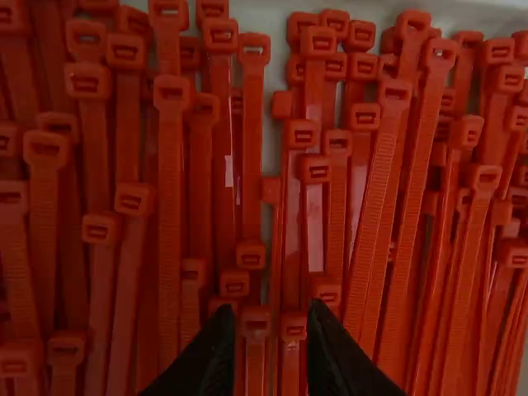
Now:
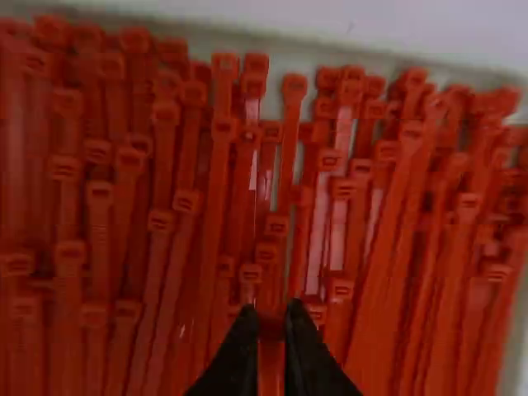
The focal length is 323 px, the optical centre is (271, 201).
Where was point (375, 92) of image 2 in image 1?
[364, 43]
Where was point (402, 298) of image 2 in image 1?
[410, 295]
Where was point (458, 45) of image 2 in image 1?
out of view
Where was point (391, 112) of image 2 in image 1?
[385, 68]
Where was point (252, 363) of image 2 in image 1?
on the gripper
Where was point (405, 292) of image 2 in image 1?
[413, 288]
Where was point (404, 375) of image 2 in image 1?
[417, 383]
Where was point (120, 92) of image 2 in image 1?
[19, 54]
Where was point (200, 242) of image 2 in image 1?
[155, 250]
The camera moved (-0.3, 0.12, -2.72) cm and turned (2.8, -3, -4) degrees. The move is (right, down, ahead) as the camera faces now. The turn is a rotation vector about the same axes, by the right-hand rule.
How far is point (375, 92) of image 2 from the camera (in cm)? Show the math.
Match in image 1: (364, 43)
Lens distortion: small
Corrected for the turn = (364, 43) rotated by (-2.8, 3, 4) degrees = (391, 67)
Parallax in y = 67 - 92 = -25 px
Pixels from centre = 67 - 201 = -134 px
Depth = (focal length · move down - pixels from centre · move ahead) / parallax = (323 · 0.12 - (-134) · (-2.72)) / (-25) = (38.76 - 364.48) / (-25) = -325.72 / (-25) = 13.0 cm
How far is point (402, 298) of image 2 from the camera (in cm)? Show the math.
Match in image 1: (410, 295)
Lens distortion: small
Corrected for the turn = (410, 295) rotated by (-2.8, 3, 4) degrees = (425, 325)
Parallax in y = 325 - 298 = 27 px
Pixels from centre = 325 - 201 = 124 px
Depth = (focal length · move down - pixels from centre · move ahead) / parallax = (323 · 0.12 - 124 · (-2.72)) / 27 = (38.76 - (-337.28)) / 27 = 376.04 / 27 = 13.9 cm
